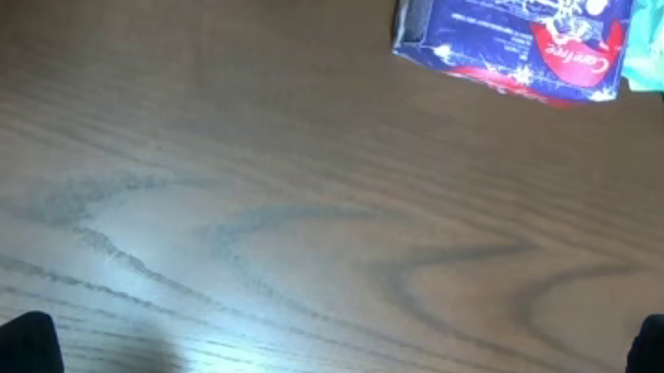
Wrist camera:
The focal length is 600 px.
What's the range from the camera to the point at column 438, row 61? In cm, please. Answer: Roughly 33.7 cm.
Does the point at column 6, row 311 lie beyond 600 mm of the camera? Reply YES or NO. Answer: NO.
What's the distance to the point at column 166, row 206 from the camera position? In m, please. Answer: That's 0.366 m.
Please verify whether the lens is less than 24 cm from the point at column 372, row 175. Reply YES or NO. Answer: NO.
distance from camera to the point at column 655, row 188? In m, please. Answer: About 0.419 m from the camera.
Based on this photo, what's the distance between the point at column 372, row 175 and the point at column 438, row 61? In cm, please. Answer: roughly 8.7 cm
